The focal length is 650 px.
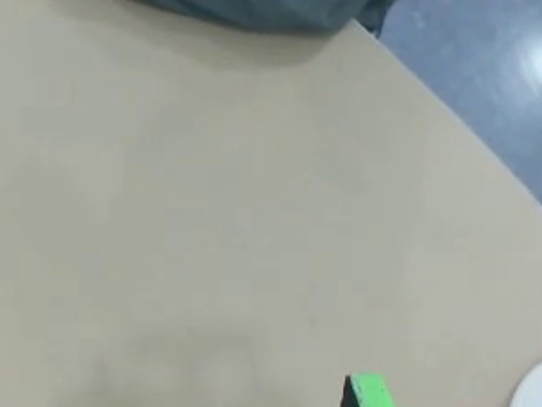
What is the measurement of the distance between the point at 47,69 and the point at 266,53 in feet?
0.579

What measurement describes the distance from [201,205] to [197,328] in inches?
3.54

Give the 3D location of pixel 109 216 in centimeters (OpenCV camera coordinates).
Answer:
(-11.7, 0.9, 46.6)

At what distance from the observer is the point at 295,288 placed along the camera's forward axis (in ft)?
1.539

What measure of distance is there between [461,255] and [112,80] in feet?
0.995

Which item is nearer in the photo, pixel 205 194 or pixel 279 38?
pixel 205 194

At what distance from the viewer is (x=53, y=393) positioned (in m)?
0.423

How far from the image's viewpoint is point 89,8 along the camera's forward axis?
1.690 feet

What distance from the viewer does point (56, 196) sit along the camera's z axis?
0.464 metres

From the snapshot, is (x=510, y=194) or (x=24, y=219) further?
(x=510, y=194)

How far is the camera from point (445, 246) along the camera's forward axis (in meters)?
0.494

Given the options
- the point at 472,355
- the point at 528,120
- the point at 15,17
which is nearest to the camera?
the point at 472,355

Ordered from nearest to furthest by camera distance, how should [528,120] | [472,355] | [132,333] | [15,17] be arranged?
[132,333] → [472,355] → [15,17] → [528,120]

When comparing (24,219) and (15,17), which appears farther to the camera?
(15,17)

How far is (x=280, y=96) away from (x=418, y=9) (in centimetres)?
125.0

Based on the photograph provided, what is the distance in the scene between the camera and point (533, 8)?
1.695m

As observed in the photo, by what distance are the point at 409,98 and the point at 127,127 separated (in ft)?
0.750

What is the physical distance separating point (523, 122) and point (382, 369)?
129.2cm

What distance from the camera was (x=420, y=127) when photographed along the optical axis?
1.713 ft

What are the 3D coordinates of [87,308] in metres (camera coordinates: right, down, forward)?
(-0.128, 0.074, 0.444)

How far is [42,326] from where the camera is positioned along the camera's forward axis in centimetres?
43.6

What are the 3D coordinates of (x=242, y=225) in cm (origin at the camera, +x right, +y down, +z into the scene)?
(-2.0, 1.6, 47.8)

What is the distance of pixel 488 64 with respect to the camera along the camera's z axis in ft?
5.291
